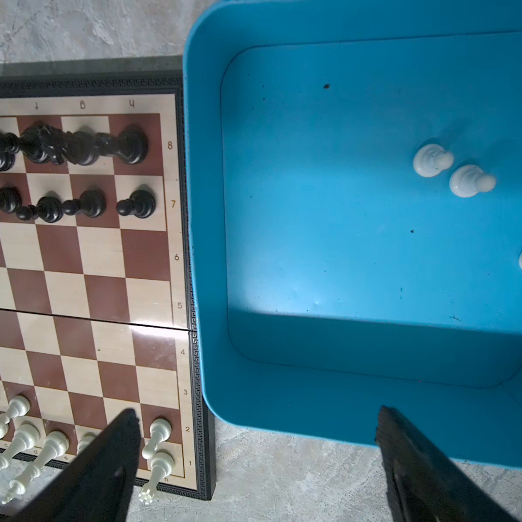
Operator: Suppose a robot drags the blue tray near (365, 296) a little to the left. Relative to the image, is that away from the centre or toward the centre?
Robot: Toward the centre
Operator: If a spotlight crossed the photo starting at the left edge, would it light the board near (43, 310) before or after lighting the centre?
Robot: Before
